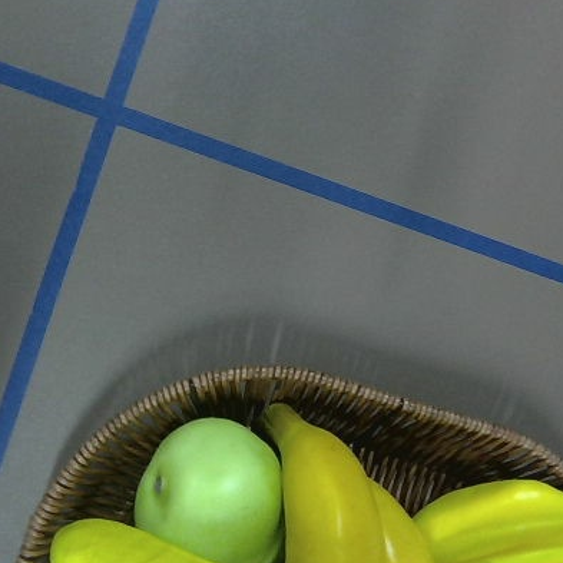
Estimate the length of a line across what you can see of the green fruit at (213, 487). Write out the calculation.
True size ≈ 6.5 cm
Edge pixels: (152, 460), (280, 517)
Size in the image = √((280 - 152)² + (517 - 460)²) = 140 px
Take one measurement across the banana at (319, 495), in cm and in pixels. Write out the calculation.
True size ≈ 3.7 cm
Edge pixels: (283, 501), (370, 489)
Size in the image = √((370 - 283)² + (501 - 489)²) = 88 px
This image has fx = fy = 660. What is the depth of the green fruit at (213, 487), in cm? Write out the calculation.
Depth = focal length × true size / size in the image = 660 × 6.5 / 140 = 30.6 cm
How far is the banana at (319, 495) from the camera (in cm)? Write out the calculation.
Depth = focal length × true size / size in the image = 660 × 3.7 / 88 = 27.8 cm
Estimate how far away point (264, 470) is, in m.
0.29
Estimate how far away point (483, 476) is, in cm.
35.6
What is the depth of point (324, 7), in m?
0.35
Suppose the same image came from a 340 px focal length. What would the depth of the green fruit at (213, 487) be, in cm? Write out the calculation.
Depth = focal length × true size / size in the image = 340 × 6.5 / 140 = 15.8 cm
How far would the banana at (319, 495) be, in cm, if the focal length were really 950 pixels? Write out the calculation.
Depth = focal length × true size / size in the image = 950 × 3.7 / 88 = 39.9 cm
